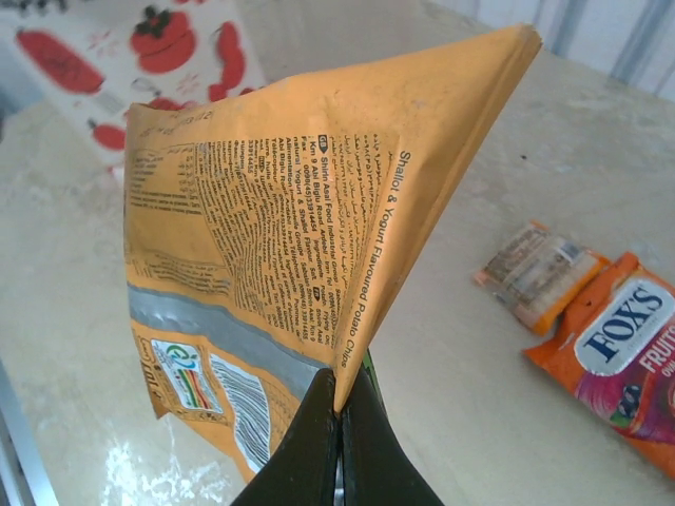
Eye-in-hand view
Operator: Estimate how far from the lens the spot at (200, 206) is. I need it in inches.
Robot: It's 4.4 inches away.
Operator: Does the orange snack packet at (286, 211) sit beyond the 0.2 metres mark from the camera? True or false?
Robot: false
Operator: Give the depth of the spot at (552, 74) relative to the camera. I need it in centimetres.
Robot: Roughly 50.5 centimetres from the viewpoint.
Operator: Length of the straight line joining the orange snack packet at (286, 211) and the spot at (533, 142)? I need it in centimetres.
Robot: approx 44.4 centimetres
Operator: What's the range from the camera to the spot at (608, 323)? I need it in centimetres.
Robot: Close to 32.1 centimetres.
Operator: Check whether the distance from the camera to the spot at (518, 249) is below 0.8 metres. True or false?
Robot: true
